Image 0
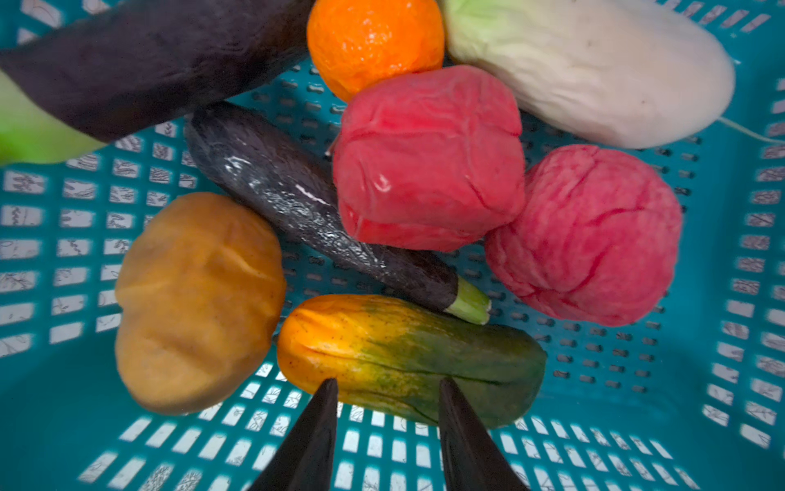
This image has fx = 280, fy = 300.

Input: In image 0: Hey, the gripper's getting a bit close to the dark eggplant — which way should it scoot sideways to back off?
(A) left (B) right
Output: (B) right
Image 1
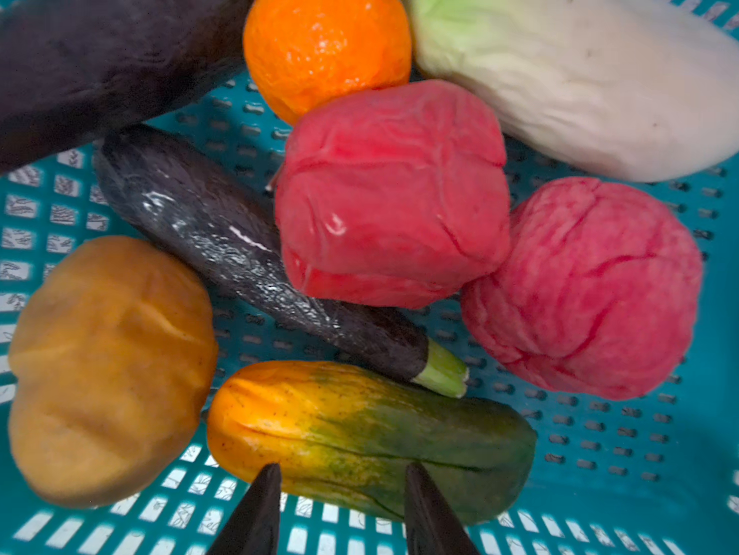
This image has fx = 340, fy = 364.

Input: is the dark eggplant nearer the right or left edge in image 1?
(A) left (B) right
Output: (A) left
